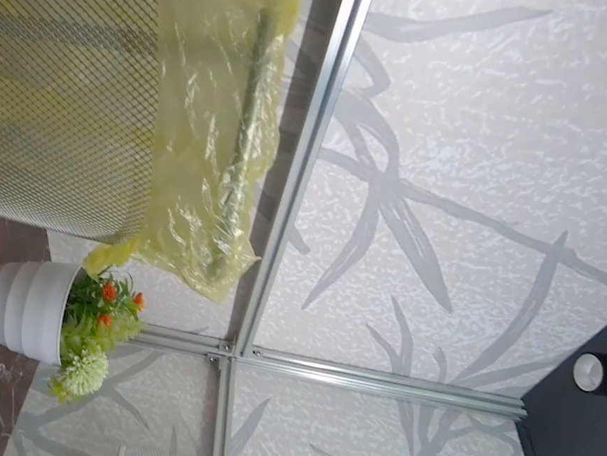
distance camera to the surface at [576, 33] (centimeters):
63.6
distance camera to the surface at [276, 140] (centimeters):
23.6
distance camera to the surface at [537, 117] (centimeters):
69.7
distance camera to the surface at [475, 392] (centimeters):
107.3
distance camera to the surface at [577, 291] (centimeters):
88.7
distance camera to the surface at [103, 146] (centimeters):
24.3
